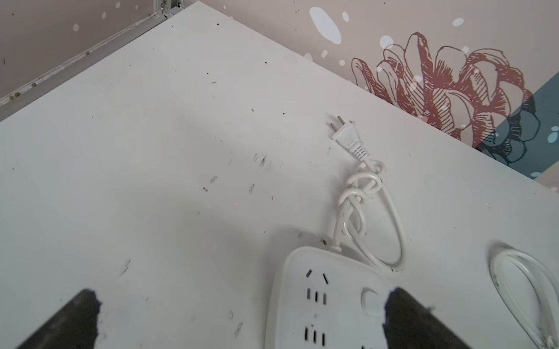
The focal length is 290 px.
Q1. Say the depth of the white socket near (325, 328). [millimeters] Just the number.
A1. 231

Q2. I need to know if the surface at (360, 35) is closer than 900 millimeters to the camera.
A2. Yes

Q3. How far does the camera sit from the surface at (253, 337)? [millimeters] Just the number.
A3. 240

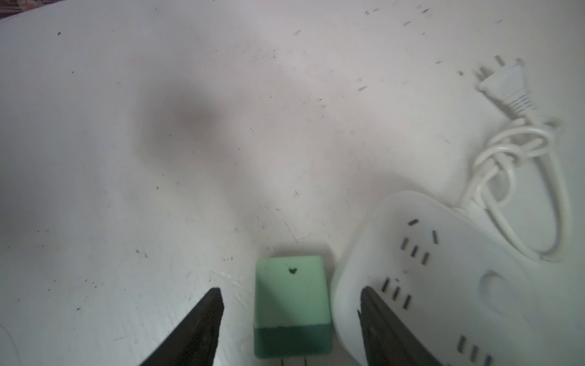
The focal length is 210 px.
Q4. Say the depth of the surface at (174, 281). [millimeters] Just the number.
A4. 134

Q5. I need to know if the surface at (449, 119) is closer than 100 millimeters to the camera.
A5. No

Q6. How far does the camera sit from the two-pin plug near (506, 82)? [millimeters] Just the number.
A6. 180

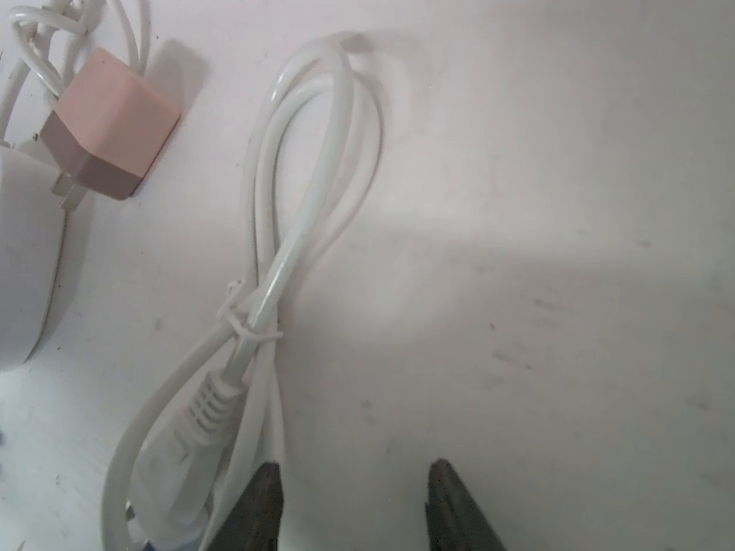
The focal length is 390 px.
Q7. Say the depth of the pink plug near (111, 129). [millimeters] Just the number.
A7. 146

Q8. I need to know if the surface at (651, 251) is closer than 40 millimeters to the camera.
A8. No

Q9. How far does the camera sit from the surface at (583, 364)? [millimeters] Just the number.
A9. 93

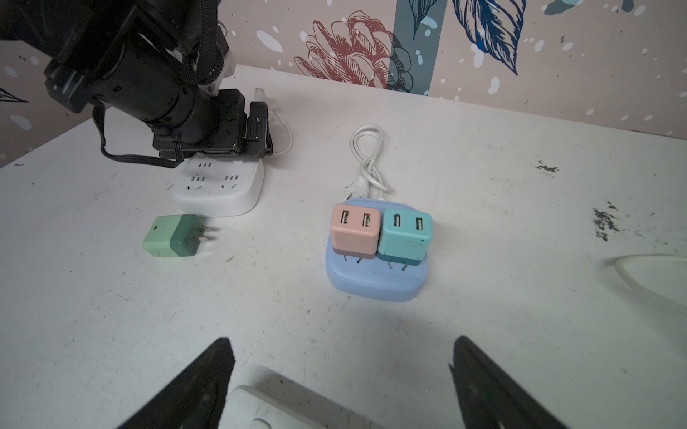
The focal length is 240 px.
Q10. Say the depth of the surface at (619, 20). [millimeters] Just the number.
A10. 344

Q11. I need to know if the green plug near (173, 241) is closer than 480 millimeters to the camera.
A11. Yes

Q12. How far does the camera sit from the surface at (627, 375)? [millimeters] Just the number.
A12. 195

